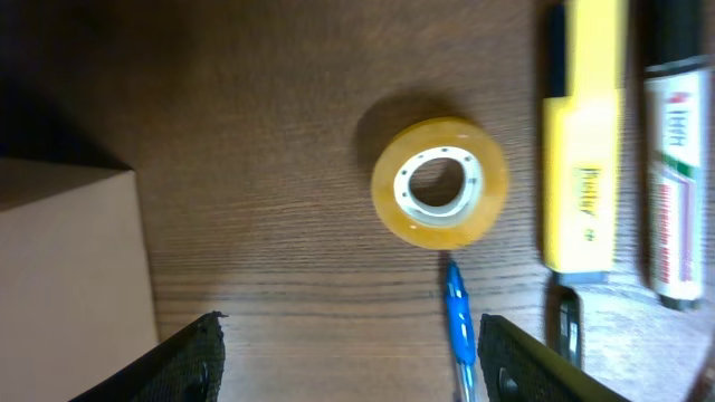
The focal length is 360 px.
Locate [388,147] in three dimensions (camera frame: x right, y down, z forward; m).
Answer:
(0.014, -0.021, 0.150)

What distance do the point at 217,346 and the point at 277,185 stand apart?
103 millimetres

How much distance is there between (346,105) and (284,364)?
15.9 centimetres

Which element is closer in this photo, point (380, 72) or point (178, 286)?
point (380, 72)

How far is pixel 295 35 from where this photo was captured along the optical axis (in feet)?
0.521

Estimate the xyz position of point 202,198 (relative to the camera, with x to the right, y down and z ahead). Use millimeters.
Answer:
(-81, -1, 193)

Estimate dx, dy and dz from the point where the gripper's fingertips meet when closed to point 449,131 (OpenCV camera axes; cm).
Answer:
(3.8, -6.2, 4.8)

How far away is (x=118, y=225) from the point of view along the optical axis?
18.8 cm

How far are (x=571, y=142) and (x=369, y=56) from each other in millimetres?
90

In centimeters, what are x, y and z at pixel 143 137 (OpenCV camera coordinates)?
(-10.9, -3.2, 18.7)

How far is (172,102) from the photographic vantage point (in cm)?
17.8

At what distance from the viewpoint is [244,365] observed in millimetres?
226

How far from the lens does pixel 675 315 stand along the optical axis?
171 millimetres

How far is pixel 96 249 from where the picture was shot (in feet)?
0.572

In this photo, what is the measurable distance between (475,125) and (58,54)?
207 mm

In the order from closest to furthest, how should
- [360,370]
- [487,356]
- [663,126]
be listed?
1. [487,356]
2. [663,126]
3. [360,370]

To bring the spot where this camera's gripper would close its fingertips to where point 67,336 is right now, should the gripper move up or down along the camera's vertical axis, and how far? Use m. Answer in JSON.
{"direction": "down", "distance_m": 0.027}

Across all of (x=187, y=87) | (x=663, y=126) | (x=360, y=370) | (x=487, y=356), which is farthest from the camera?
(x=360, y=370)

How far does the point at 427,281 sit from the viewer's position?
7.35 inches

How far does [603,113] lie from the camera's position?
0.136 meters

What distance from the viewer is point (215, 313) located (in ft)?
0.710

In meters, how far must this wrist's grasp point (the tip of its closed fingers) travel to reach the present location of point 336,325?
0.116

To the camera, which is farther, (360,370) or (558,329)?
(360,370)

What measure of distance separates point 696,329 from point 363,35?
20.8cm

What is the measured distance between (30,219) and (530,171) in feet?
0.681

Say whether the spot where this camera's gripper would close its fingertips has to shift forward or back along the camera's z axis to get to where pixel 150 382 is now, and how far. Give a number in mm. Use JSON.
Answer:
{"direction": "back", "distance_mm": 33}

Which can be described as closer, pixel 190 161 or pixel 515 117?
pixel 515 117
